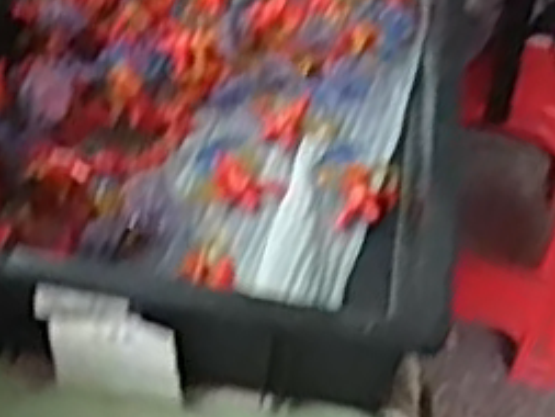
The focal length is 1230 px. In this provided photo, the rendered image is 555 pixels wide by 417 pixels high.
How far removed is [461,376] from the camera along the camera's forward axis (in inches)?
70.15

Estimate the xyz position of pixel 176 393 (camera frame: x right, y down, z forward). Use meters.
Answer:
(-0.055, 0.101, 0.666)

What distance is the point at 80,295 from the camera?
0.643 metres

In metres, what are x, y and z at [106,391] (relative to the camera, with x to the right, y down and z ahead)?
(-0.095, 0.101, 0.677)

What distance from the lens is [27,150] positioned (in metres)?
0.736

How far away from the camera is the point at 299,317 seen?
0.627 meters

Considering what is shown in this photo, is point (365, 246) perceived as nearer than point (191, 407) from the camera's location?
No

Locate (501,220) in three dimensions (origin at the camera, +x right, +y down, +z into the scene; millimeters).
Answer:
(391, 21, 2180)

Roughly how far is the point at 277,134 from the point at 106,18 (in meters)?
0.142

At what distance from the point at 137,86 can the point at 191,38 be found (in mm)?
62

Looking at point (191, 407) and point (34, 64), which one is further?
point (34, 64)

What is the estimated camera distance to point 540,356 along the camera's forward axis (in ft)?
5.709

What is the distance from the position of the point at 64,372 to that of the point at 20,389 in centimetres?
2.7

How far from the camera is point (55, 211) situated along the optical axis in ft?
2.328

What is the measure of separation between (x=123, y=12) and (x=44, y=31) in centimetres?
9.6

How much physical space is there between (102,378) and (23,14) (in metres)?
0.277

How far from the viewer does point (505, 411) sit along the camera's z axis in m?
1.708

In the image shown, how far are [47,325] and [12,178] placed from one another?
10.6 cm

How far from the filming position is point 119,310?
64.4cm

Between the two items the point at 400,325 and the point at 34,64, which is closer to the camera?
the point at 400,325

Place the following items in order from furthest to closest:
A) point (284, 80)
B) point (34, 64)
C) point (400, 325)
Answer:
point (284, 80) > point (34, 64) > point (400, 325)

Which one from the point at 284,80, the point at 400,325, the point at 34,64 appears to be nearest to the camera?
the point at 400,325

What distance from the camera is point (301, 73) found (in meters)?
0.875
